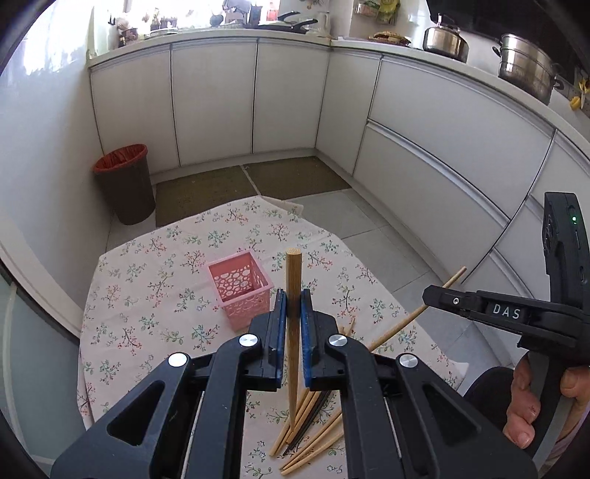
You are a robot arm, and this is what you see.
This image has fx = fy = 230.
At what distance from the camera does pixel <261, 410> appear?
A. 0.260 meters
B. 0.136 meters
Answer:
A
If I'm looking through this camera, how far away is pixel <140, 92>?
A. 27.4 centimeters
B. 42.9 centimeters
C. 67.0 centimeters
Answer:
C
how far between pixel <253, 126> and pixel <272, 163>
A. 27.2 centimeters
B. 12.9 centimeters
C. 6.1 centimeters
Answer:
A
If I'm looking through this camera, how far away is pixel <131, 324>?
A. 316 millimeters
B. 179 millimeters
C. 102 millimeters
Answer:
A
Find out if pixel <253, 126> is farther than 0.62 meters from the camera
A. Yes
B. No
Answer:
A
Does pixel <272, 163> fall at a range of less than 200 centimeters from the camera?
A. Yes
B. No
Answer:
A
